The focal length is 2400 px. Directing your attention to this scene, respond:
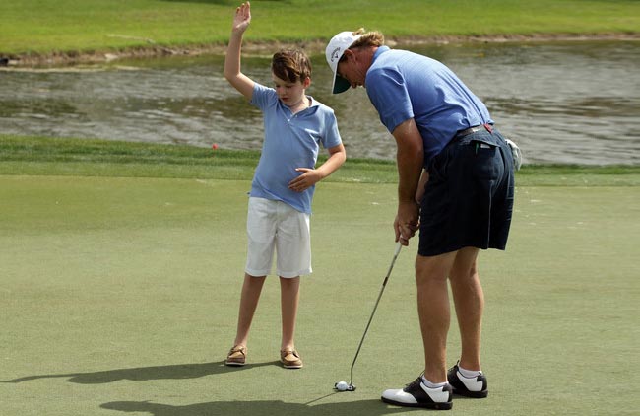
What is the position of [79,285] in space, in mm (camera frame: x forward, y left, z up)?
(12501, 1253, -402)

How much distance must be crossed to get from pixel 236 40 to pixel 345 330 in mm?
1450

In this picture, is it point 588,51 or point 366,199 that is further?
point 588,51

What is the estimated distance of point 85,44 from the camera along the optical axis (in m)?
64.5

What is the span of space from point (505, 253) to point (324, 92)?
3811 centimetres

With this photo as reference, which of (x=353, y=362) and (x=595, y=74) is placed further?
(x=595, y=74)

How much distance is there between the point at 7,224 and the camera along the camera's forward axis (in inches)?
608

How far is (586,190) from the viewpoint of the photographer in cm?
1907

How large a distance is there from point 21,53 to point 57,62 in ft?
3.18

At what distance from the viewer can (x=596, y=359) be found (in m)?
9.96

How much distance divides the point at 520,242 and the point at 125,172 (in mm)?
5975

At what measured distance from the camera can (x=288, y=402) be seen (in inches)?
350

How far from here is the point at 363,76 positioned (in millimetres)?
9152

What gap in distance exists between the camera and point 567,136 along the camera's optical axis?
136ft

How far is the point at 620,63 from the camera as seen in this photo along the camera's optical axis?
6684 centimetres

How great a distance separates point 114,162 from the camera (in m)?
22.4

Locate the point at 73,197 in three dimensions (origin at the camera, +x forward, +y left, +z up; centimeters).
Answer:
(1724, 177, 7)

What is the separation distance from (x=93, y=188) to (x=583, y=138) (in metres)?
23.8

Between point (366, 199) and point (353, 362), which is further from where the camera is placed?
point (366, 199)

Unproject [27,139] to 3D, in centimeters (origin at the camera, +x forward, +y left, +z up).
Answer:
(2778, 339, 79)

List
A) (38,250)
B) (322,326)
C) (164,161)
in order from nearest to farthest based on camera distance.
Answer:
1. (322,326)
2. (38,250)
3. (164,161)

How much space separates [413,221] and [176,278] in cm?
382

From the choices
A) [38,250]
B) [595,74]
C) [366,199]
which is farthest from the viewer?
[595,74]
